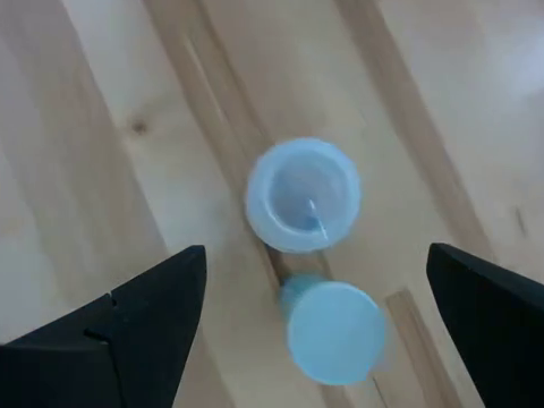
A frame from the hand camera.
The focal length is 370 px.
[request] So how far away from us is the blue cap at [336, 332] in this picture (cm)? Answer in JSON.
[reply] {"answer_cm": 9.4}
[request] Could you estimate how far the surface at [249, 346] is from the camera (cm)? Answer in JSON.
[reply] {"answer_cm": 15.1}
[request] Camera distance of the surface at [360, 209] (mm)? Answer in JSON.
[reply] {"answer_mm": 159}
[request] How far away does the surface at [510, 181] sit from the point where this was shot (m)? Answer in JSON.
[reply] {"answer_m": 0.164}
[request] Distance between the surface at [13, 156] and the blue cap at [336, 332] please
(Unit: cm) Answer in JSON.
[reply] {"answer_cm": 14.5}
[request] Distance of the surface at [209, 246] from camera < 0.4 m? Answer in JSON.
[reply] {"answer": true}
